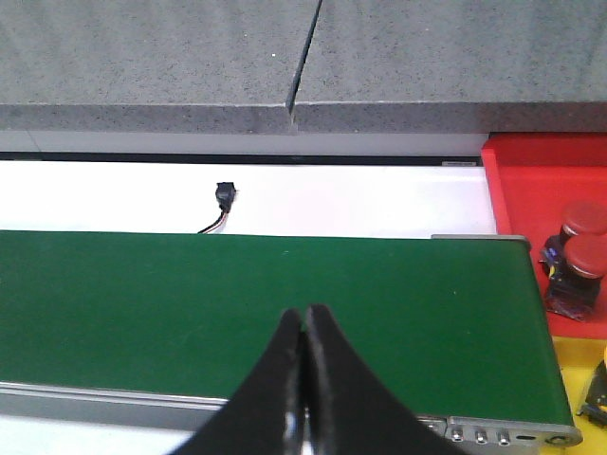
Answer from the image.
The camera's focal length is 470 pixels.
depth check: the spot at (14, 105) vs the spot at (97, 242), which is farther the spot at (14, 105)
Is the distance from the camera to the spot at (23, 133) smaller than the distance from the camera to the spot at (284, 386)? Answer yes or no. no
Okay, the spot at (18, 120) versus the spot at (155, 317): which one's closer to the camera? the spot at (155, 317)
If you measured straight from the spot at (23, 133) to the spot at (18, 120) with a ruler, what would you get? 0.034m
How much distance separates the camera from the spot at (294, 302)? 0.369m
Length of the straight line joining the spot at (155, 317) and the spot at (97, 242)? 0.111m
